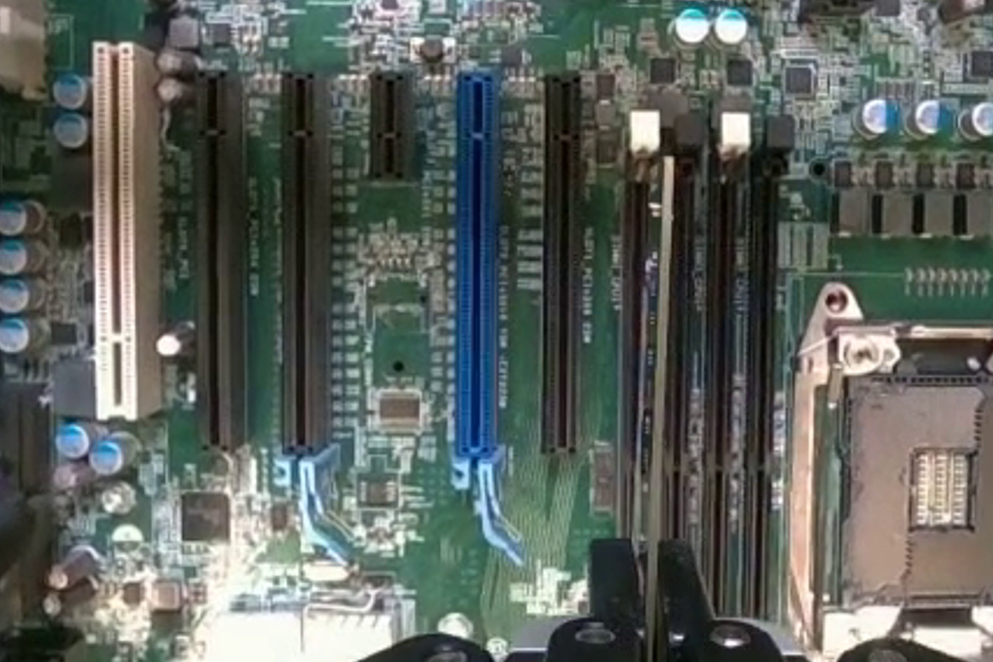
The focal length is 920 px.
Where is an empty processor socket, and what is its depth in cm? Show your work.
Location: (945, 476)
Endpoints: (942, 606), (947, 376)
Apparent span = sqrt((947 - 942)^2 + (606 - 376)^2) = 230 px
Physical span ≈ 5.9 cm
Depth = focal length * physical span / apparent span = 920 * 5.9 / 230 = 23.6 cm
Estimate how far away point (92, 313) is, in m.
0.221
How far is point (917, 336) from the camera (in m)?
0.227
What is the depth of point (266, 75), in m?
0.221
